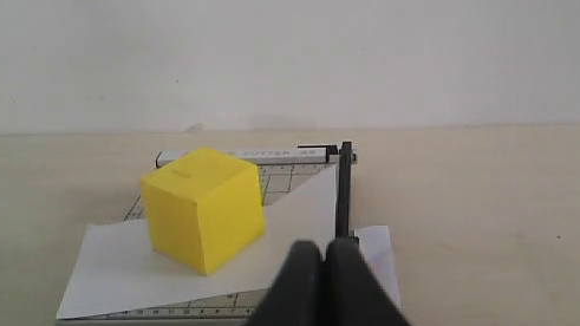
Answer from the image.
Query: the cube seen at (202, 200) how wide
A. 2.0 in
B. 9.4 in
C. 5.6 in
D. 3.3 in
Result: D
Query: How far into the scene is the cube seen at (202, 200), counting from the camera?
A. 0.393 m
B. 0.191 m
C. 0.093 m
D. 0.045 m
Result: A
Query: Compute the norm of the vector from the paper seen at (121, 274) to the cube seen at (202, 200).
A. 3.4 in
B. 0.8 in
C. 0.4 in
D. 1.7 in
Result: A
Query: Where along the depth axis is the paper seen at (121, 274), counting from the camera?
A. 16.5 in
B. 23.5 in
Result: A
